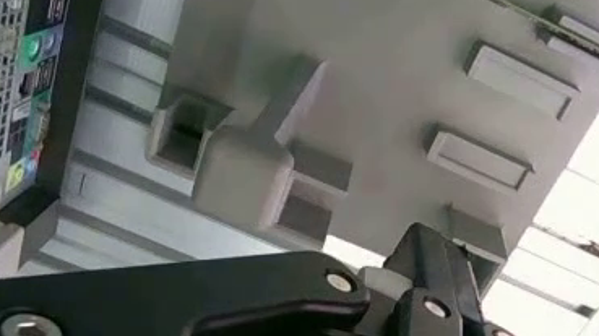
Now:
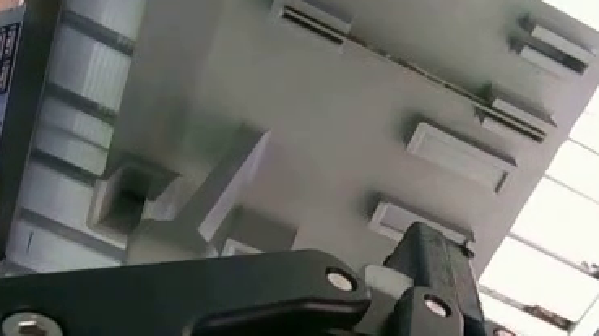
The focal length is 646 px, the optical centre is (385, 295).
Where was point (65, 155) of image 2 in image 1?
[119, 91]
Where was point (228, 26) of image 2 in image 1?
out of view
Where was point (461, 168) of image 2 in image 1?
[523, 93]
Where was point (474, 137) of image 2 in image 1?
[537, 61]
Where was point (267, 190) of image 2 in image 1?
[323, 123]
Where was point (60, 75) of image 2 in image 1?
[115, 7]
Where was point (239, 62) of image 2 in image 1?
out of view
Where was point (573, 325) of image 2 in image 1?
out of view
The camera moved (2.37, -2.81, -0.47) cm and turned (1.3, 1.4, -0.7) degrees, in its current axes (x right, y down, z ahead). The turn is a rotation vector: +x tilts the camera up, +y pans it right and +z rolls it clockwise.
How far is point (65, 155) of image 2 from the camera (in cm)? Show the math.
Match in image 1: (119, 91)
Lens distortion: small
Corrected for the turn = (119, 91) rotated by (-1.3, -1.4, 0.7) degrees = (105, 102)
Parallax in y = 102 - 155 = -53 px
Pixels from centre = 102 - 295 = -193 px
Depth = (focal length * move down - pixels from centre * move ahead) / parallax = (646 * (-2.81) - (-193) * (-0.47)) / (-53) = (-1815.26 - 90.71) / (-53) = -1905.97 / (-53) = 36.0 cm
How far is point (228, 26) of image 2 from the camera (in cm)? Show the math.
Match in image 1: out of view, so can't triangulate
Estimated depth: about 31.1 cm
